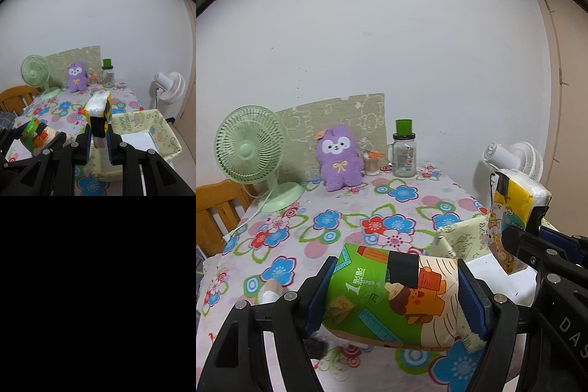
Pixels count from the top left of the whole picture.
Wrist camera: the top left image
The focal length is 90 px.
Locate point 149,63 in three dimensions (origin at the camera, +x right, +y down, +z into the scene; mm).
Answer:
(429, -292, 660)

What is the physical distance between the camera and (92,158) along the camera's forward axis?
143 mm

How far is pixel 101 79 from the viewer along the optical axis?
0.718 meters

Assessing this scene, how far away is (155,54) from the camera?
24.09 inches

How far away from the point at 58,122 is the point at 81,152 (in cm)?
35.2

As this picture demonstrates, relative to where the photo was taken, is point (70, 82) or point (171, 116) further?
point (171, 116)

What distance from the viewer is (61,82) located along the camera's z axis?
2.353 ft

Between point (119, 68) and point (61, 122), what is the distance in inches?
22.17

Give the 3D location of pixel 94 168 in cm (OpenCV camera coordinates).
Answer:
(-0.6, 12.0, 12.6)

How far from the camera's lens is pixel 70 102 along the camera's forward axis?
508 millimetres

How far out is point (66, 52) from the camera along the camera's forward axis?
1.974 feet

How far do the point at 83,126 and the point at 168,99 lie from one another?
620mm

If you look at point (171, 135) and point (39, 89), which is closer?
point (171, 135)

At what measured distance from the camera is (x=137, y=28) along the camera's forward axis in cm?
51.3

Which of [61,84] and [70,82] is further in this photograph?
[61,84]

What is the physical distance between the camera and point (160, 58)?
2.064ft

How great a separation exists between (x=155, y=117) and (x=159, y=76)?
0.468 meters
